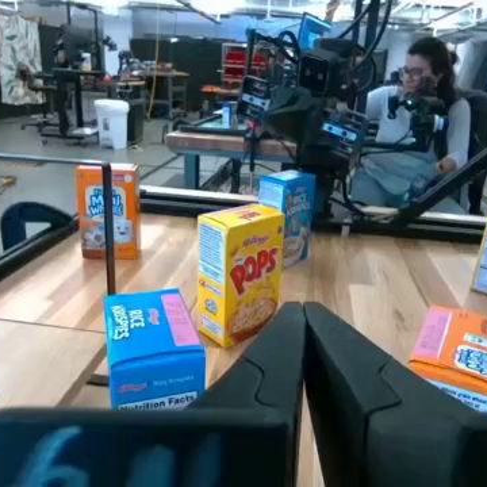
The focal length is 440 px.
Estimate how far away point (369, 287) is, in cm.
56.0
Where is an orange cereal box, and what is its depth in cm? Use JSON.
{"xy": [126, 184], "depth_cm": 55.5}
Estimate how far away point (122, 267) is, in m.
0.570
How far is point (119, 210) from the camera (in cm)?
56.6
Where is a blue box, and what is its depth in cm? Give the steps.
Pixel: (286, 190)
Edges: (286, 171), (286, 267)
Apparent size = 267 - 171 = 96 px
Physical size ≈ 13.0 cm
Distance from the camera = focal length × physical size / apparent size = 440 × 13.0 / 96 = 59.6 cm
